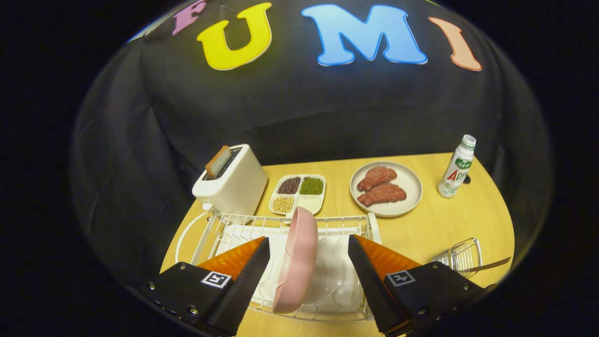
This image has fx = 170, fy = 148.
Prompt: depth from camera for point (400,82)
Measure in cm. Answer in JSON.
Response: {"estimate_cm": 33.6}

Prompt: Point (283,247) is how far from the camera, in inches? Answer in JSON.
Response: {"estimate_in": 12.9}

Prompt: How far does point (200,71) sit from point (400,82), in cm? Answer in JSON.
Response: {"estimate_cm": 63.3}

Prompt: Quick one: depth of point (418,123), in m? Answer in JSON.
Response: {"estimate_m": 0.407}

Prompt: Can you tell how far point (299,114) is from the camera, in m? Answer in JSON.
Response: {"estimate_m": 0.483}

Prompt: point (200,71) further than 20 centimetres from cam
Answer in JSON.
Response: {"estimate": true}

